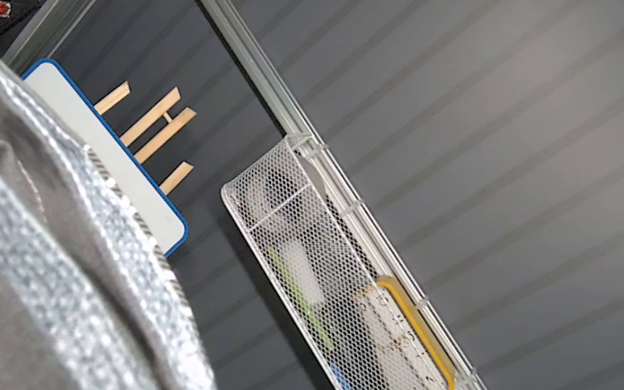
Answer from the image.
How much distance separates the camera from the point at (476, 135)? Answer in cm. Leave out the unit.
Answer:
70.8
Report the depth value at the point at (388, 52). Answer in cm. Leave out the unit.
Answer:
73.1
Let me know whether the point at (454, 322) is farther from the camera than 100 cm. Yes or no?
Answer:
No
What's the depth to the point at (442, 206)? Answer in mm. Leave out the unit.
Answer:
719
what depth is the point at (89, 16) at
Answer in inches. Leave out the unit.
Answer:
33.7
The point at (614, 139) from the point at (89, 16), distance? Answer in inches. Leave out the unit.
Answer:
29.6
